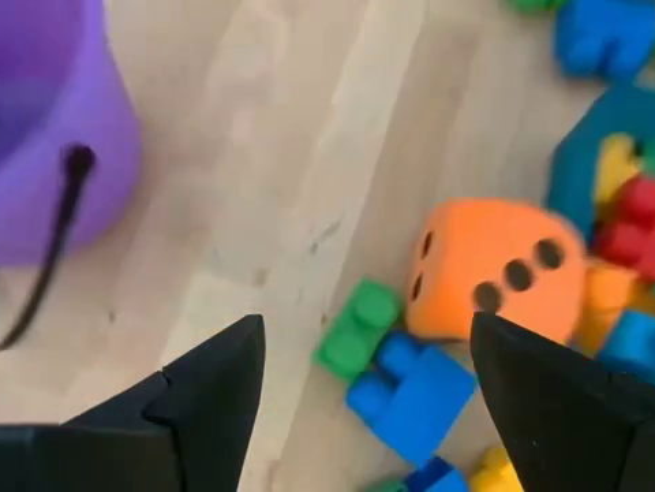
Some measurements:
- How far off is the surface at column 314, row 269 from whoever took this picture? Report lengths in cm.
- The surface at column 314, row 269 sits about 29.9cm away.
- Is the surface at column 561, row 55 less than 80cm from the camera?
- Yep.
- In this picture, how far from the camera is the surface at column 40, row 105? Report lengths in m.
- It's 0.295m away.
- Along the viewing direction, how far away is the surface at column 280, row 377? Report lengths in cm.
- Approximately 28.0cm.
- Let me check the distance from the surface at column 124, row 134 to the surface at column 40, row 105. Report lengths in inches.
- Roughly 3.9in in a straight line.
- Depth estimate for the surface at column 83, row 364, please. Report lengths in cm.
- Approximately 27.1cm.
